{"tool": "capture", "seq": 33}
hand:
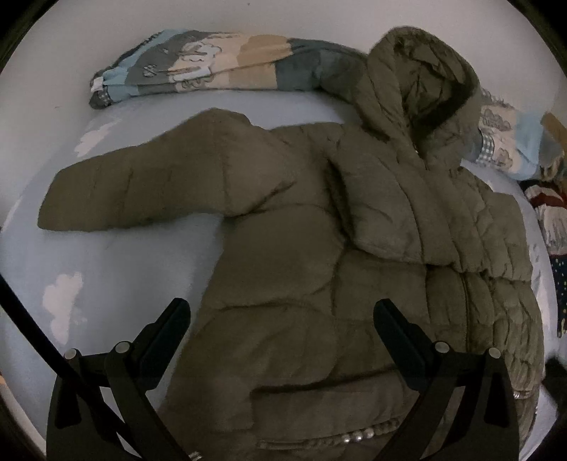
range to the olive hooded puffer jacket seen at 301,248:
18.3cm.
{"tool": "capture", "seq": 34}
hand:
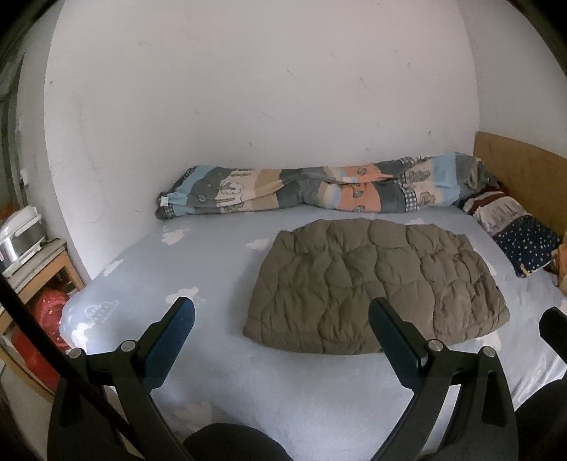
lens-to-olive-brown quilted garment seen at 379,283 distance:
34.6cm.
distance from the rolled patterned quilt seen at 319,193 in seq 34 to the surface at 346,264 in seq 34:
55.1cm.
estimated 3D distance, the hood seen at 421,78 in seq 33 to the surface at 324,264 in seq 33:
44.1cm.
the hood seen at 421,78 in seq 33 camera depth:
28.6cm.
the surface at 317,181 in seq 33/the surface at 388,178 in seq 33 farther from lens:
The surface at 317,181 in seq 33.
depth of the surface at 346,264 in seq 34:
40.4cm.
